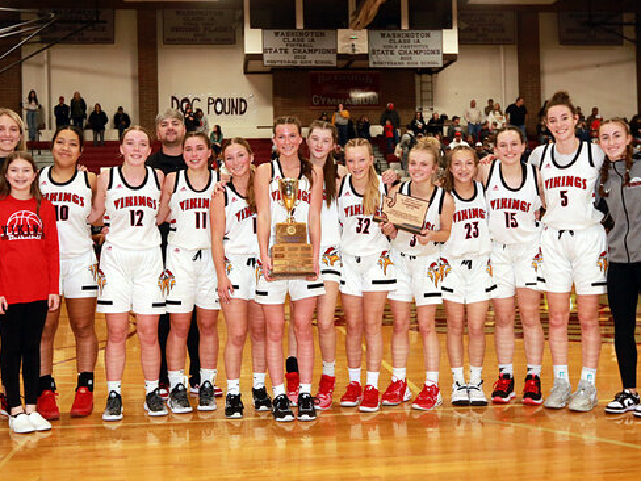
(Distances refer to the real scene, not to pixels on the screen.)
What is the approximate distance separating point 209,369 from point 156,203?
114 centimetres

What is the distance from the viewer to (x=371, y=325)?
477 cm

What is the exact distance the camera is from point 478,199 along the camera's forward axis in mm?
4974

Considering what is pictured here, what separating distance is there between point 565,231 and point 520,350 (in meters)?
2.55

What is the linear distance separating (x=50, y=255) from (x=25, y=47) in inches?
881

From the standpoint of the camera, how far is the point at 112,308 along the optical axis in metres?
4.62

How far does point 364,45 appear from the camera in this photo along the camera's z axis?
2331 cm

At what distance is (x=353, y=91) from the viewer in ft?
85.6

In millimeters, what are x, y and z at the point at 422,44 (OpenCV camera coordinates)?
(3172, -6140, 23595)

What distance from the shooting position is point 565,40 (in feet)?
89.1

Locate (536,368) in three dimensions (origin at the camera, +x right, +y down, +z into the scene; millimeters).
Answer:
(1424, 846, 4997)

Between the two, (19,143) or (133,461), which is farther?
(19,143)

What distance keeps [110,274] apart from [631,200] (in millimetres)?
3243

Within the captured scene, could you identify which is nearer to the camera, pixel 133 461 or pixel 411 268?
pixel 133 461

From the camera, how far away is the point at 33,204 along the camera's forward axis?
4.39m

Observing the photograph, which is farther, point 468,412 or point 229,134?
point 229,134

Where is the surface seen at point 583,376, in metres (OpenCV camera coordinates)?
(1.68, 0.87, 4.84)

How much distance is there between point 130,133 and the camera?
4736 millimetres

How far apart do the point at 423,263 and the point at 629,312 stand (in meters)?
1.31

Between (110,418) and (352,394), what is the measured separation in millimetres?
1555

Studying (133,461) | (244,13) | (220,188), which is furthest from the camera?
(244,13)

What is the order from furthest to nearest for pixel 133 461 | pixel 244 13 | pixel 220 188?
pixel 244 13 → pixel 220 188 → pixel 133 461

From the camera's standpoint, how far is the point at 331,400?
493 centimetres
